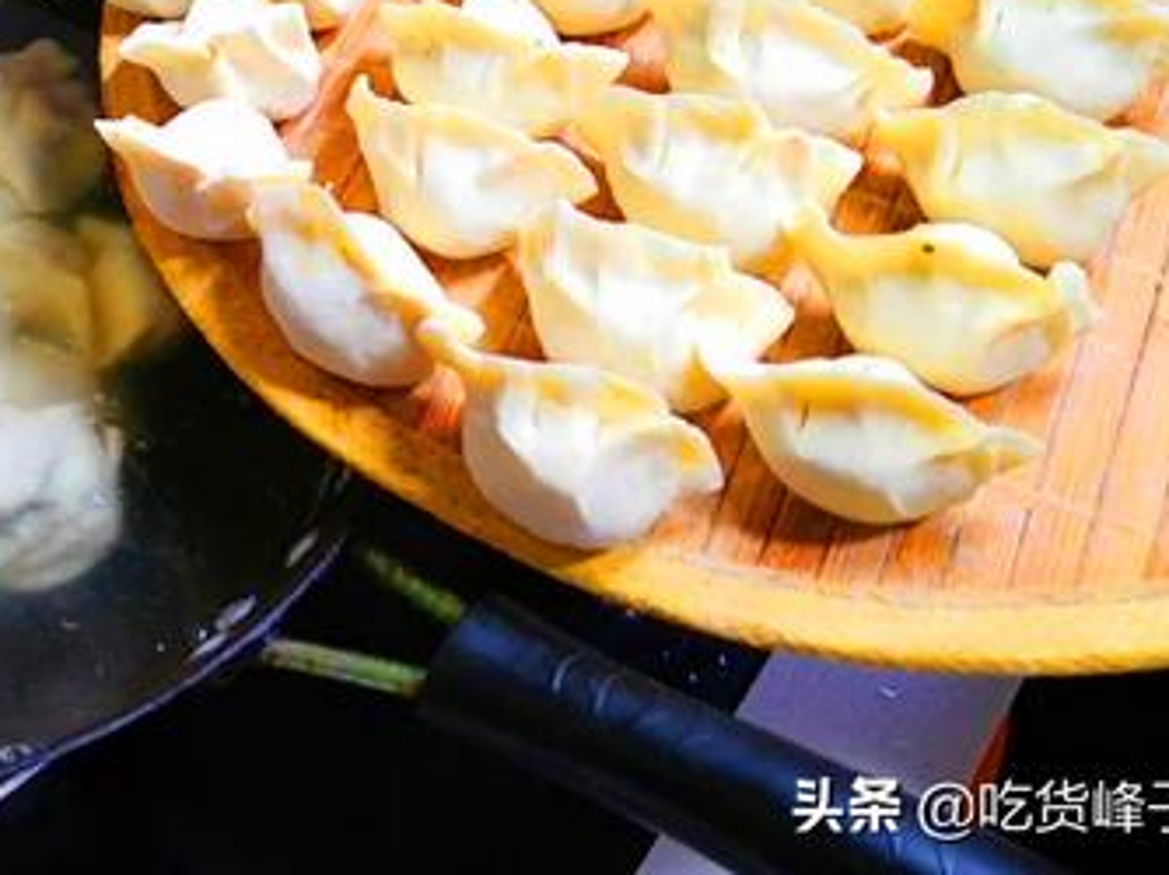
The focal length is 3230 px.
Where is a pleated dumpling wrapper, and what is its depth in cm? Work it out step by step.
Pixel: (869, 435)
Edges: (715, 372), (1037, 456)
Size in the image = sqrt((1037 - 715)^2 + (456 - 372)^2) = 333 px
Actual size ≈ 7.3 cm
Distance = focal length * actual size / size in the image = 3230 * 7.3 / 333 = 70.8 cm
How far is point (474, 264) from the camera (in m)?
0.78
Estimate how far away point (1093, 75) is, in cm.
78.9
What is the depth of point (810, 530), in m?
0.72
